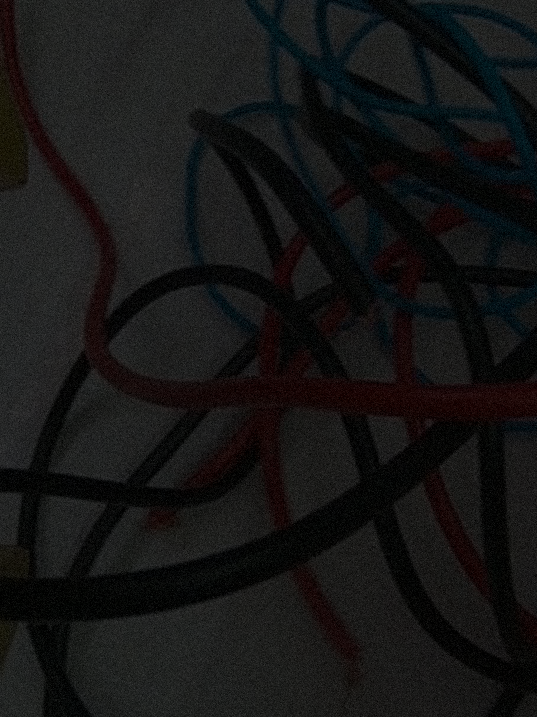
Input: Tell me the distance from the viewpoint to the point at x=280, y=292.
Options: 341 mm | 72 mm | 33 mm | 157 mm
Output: 157 mm
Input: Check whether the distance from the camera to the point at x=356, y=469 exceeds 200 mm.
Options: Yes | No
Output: No
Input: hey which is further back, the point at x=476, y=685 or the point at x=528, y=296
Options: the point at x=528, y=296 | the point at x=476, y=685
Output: the point at x=528, y=296
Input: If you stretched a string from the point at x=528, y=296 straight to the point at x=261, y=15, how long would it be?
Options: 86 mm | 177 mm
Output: 86 mm
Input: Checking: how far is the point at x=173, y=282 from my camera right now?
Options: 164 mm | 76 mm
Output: 164 mm
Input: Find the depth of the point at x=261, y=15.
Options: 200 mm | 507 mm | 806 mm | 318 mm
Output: 200 mm
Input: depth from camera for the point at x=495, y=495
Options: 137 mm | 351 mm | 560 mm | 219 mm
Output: 137 mm
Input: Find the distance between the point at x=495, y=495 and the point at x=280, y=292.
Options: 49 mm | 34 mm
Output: 49 mm
